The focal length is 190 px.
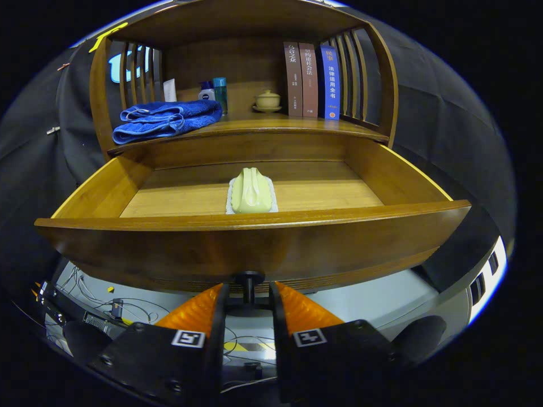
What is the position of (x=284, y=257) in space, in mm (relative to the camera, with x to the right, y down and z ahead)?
(10, 44, 127)

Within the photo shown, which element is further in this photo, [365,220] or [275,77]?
[275,77]

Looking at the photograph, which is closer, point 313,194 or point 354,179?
point 313,194

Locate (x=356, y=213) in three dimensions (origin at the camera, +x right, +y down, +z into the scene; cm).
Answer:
(6.0, 0.7, 11.9)

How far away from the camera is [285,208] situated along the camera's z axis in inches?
11.27

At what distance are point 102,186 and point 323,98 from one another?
20.14 inches

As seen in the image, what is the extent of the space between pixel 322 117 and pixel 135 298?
123.9 cm

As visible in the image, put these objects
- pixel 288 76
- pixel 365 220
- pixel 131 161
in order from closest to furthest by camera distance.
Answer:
pixel 365 220 < pixel 131 161 < pixel 288 76

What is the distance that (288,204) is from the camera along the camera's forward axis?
0.293m

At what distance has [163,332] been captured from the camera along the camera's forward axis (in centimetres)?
5.5

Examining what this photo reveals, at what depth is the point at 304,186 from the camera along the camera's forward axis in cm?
33.6

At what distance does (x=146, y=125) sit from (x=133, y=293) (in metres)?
1.029

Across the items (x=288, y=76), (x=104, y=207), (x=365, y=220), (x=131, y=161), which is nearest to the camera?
(x=365, y=220)

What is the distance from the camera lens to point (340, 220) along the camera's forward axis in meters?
0.113

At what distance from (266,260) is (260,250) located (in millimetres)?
14

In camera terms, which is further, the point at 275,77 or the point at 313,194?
the point at 275,77

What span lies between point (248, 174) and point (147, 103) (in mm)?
318

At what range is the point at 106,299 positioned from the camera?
0.596 meters

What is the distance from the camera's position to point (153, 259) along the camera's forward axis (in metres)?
0.119

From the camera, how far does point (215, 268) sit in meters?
0.128

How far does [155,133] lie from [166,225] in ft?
0.767

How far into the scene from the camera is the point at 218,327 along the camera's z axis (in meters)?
0.074

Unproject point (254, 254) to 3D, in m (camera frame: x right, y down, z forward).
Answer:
(-0.011, 0.040, 0.122)
